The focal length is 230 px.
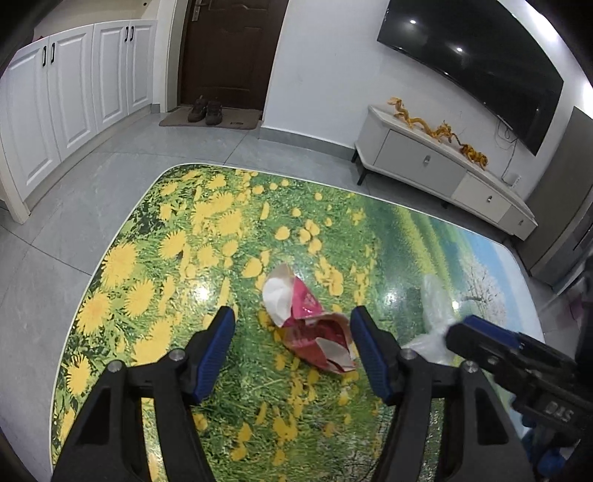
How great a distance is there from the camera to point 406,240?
0.729ft

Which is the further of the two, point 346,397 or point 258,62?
point 258,62

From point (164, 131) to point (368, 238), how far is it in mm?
1653

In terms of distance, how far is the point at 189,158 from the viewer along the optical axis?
106.7 cm

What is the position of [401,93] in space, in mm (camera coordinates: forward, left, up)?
(1000, -634, 919)

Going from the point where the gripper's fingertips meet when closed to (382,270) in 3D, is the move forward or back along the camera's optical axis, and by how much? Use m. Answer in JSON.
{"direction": "forward", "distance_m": 0.057}

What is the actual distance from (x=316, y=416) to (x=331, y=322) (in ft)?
0.193

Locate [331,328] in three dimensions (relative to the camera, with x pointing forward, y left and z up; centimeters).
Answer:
(11.5, -2.0, -4.2)

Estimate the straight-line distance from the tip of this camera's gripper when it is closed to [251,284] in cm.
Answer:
3.9

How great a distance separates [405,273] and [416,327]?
5.4cm

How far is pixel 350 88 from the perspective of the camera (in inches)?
41.04

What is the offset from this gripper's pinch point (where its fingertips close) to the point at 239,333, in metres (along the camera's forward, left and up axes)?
(0.000, 0.033, -0.016)

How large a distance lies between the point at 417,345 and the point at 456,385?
0.070 meters

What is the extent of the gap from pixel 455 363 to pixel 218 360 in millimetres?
184

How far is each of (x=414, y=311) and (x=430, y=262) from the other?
0.072m

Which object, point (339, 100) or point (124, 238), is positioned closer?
point (124, 238)

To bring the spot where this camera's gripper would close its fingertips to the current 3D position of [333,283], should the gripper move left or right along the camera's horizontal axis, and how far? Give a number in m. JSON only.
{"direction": "right", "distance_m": 0.030}

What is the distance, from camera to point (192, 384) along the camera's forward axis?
62 millimetres

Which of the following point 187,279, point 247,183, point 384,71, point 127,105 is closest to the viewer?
point 187,279

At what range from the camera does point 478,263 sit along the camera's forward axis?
234mm

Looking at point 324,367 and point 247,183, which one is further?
point 247,183

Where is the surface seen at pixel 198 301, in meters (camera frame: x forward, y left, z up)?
(0.137, 0.062, -0.034)

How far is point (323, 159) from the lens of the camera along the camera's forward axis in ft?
4.320

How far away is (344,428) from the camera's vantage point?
0.102 metres

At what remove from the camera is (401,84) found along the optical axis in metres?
0.952

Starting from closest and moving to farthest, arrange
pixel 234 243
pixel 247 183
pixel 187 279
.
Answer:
pixel 187 279 < pixel 234 243 < pixel 247 183

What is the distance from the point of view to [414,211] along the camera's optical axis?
26.6 centimetres
